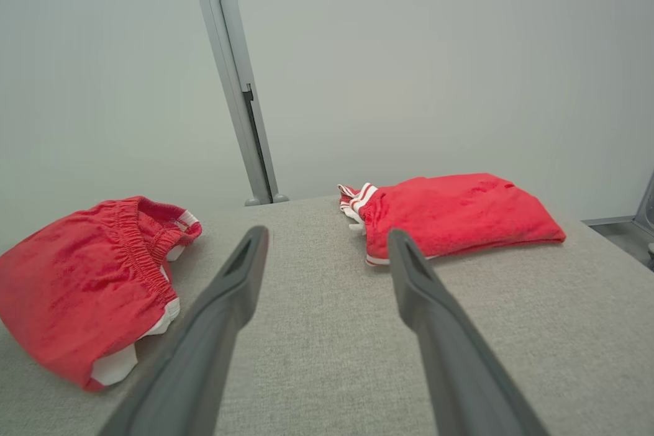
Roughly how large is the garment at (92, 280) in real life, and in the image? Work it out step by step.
Actual span: about 15.8 cm
Edge pixels: (29, 353), (159, 203)
Span in the image = sqrt((159 - 29)^2 + (353 - 203)^2) = 198 px
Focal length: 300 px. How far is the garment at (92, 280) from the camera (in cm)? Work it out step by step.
Depth = focal length * actual span / span in the image = 300 * 15.8 / 198 = 23.9 cm
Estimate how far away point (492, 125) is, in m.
0.68
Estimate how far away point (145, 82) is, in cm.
61.0
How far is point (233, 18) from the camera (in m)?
0.56
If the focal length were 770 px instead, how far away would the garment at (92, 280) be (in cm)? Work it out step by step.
Depth = focal length * actual span / span in the image = 770 * 15.8 / 198 = 61.4 cm
